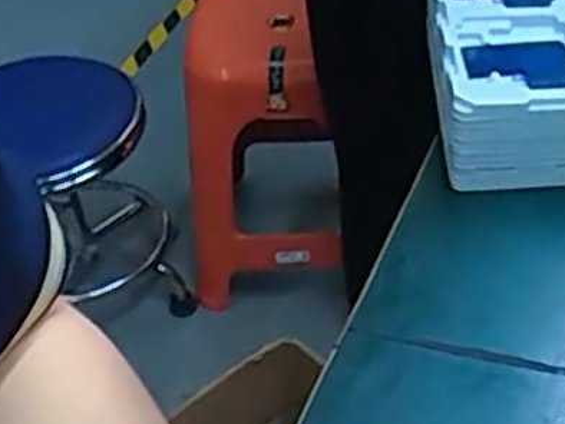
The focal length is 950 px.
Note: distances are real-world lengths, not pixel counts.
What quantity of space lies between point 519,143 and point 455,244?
0.098 metres

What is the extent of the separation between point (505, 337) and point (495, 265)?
7.7cm

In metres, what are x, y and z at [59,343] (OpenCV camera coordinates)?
(-0.075, 0.045, 0.336)

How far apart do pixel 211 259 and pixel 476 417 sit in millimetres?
1052

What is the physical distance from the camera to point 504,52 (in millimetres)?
802

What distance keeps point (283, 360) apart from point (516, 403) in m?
0.555

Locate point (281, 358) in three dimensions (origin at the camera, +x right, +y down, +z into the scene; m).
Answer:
(-0.001, 0.177, 1.148)

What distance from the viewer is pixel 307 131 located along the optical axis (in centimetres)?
172.4

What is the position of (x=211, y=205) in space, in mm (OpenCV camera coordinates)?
(-112, -9, 1582)

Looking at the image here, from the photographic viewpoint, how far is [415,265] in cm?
72.6

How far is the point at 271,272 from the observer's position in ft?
5.252

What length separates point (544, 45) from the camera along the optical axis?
79.6 centimetres

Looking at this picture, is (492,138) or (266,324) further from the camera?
(266,324)

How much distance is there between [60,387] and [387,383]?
0.369m

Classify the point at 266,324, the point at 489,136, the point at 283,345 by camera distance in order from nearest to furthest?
the point at 489,136 < the point at 283,345 < the point at 266,324

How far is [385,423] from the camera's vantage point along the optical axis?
0.622m

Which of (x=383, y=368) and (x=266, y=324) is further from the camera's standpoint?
(x=266, y=324)

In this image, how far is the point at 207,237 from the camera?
63.38 inches

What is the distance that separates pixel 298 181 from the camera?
180.3 cm

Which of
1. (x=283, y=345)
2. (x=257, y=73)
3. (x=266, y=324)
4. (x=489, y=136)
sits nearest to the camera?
(x=489, y=136)

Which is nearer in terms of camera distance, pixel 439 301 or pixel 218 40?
pixel 439 301

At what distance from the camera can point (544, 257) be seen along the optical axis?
70.7 centimetres

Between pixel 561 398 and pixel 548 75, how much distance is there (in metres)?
0.280
